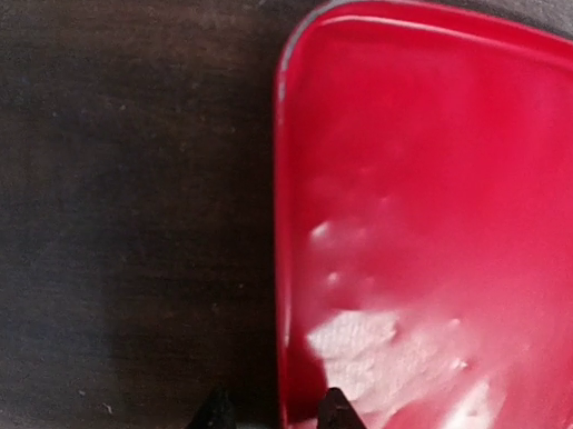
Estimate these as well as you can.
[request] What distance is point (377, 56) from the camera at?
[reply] 86 mm.
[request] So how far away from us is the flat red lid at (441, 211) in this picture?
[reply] 96 mm.
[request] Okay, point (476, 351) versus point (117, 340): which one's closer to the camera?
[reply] Point (117, 340).
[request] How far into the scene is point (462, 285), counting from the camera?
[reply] 102 mm.
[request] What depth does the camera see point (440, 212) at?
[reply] 96 mm.
